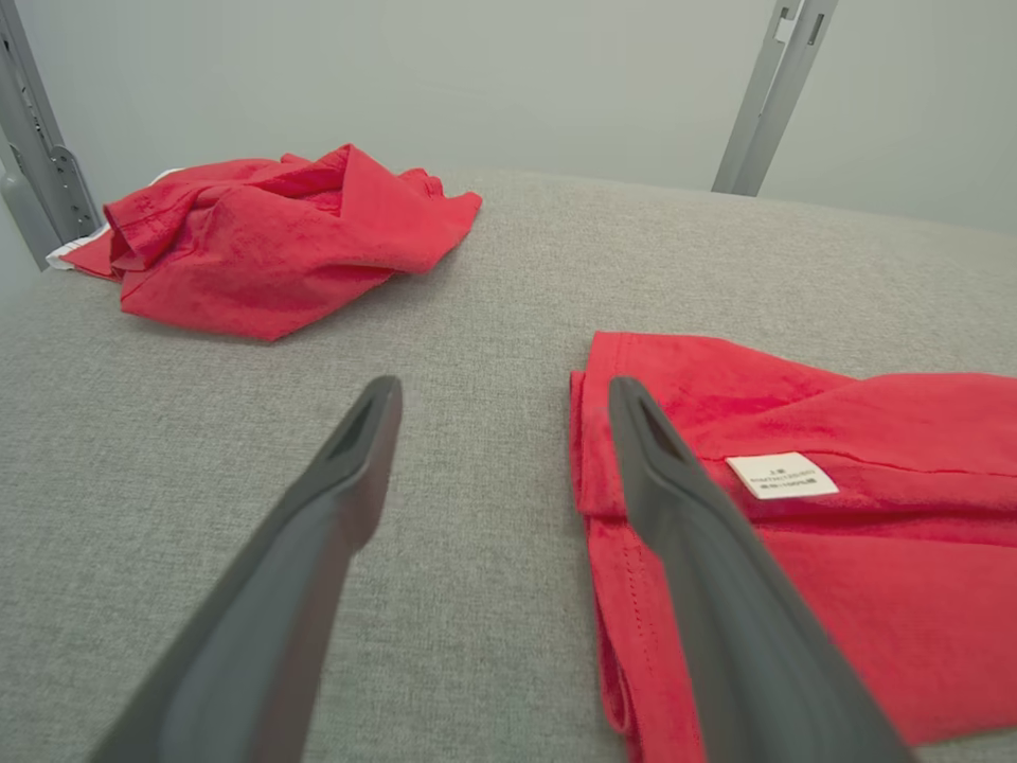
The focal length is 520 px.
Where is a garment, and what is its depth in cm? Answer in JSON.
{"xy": [250, 242], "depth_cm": 22.2}
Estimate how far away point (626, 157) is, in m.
0.745
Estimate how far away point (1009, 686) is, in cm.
14.7
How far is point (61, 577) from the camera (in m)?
0.166
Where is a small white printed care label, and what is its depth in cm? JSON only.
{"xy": [782, 475], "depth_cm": 17.7}
